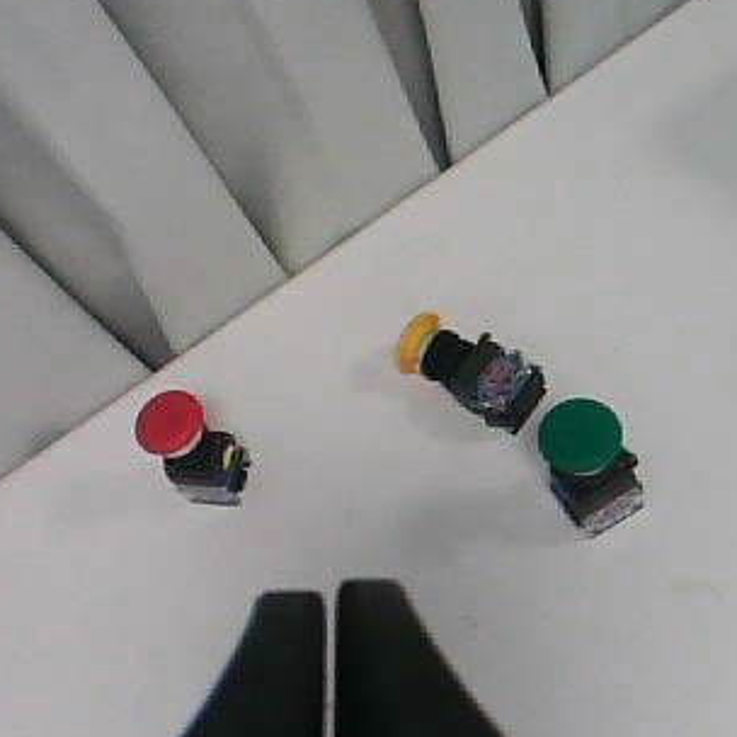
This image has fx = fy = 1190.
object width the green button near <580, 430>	3.7 centimetres
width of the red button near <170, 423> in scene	3.7 centimetres
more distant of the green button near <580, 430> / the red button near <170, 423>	the red button
